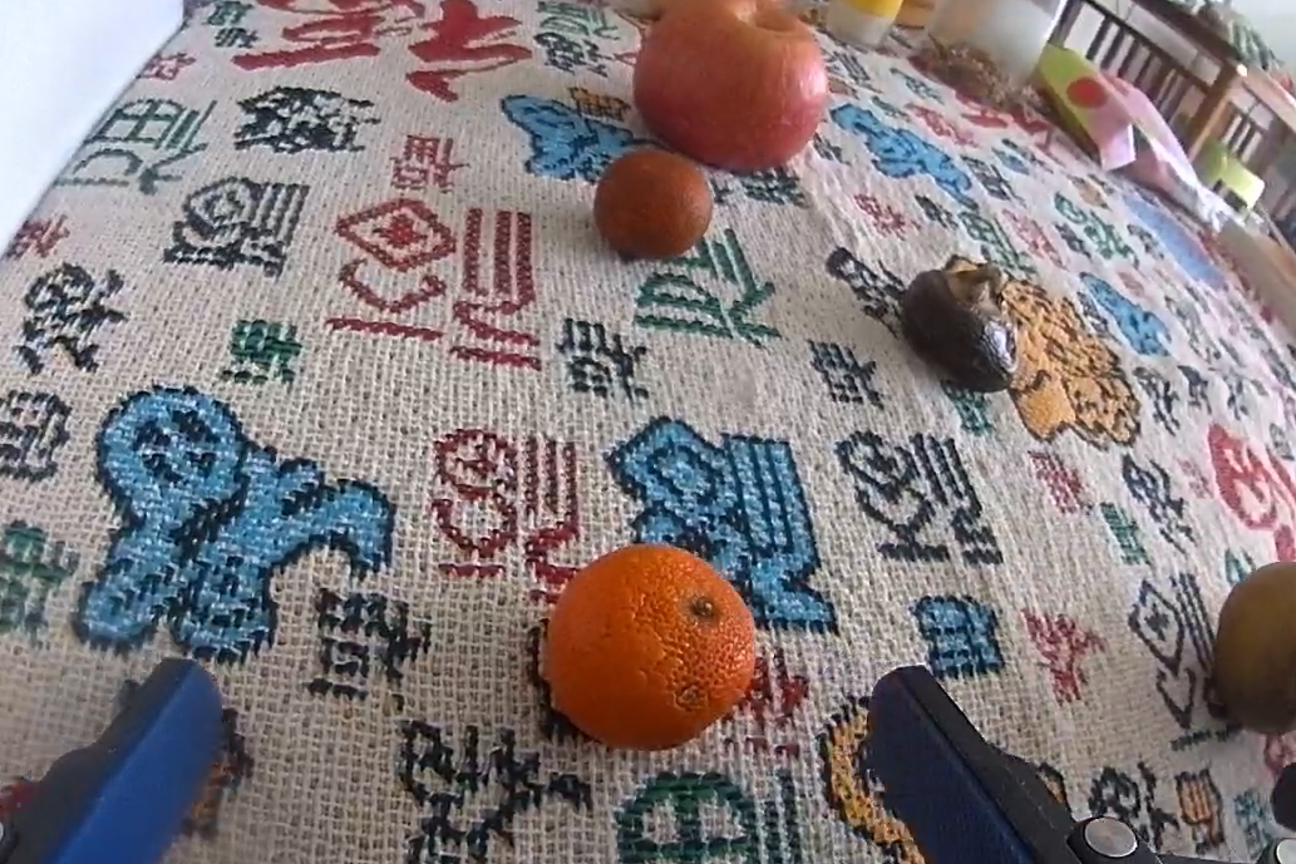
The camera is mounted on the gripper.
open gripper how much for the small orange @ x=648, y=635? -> 3.2cm.
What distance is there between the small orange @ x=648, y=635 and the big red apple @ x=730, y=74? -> 19.3cm.
